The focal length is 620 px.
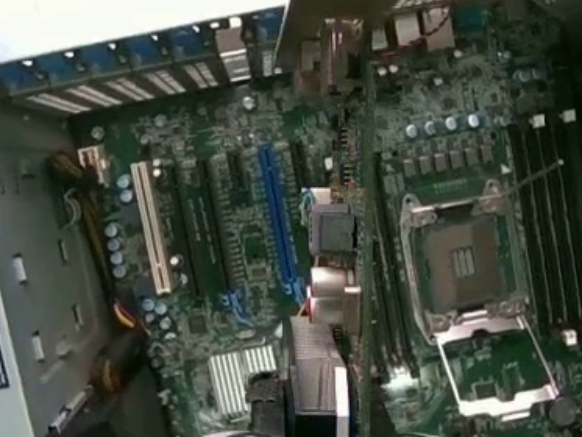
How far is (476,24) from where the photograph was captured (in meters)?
0.40

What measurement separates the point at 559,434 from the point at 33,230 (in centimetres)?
36.7

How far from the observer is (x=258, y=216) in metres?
0.41

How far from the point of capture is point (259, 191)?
405mm

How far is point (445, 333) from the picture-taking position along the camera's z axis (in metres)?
0.40

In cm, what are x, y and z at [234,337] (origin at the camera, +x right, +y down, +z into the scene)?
(-3.8, 8.0, 41.1)

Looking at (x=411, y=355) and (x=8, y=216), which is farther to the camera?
(x=411, y=355)

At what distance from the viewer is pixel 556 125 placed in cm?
40.2

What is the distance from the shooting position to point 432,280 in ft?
1.35

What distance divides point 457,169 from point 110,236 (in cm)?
23.3

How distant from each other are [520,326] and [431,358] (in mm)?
61

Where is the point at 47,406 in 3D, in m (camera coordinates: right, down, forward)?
(-0.115, 0.089, 0.287)

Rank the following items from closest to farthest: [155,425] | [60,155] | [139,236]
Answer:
[60,155], [155,425], [139,236]

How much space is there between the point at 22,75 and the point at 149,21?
0.08 meters

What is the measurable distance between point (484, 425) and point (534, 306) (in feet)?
0.29

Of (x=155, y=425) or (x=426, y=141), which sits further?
(x=426, y=141)

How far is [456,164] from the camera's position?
40.4 cm

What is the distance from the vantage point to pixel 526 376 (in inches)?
16.56

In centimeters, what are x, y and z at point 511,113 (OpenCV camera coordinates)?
(14.5, -7.0, 40.7)

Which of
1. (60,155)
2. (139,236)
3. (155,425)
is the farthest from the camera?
(139,236)

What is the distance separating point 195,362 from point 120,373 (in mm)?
74

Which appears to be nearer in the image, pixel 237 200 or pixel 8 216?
pixel 8 216

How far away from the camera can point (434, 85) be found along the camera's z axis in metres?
0.40
